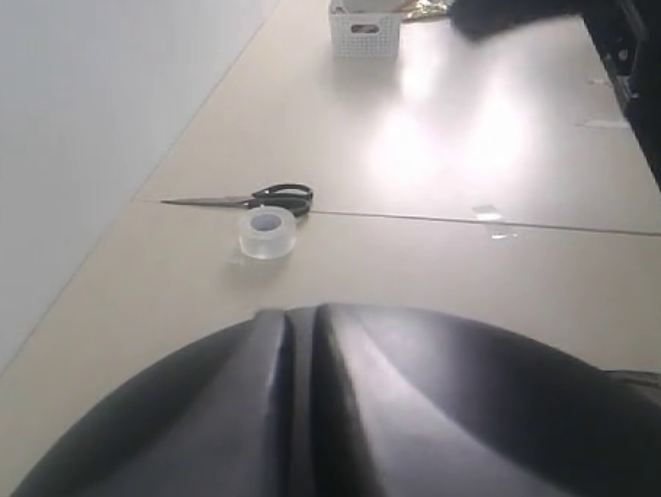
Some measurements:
the depth at the surface at (0, 228), in inches? Number only.
Answer: 26.9
How far do you reckon the surface at (58, 292) is from the surface at (28, 385), in inches? Number only.
Answer: 5.2
How far off is the surface at (58, 292) from whoever took this picture, in inches? Number only.
Answer: 31.8
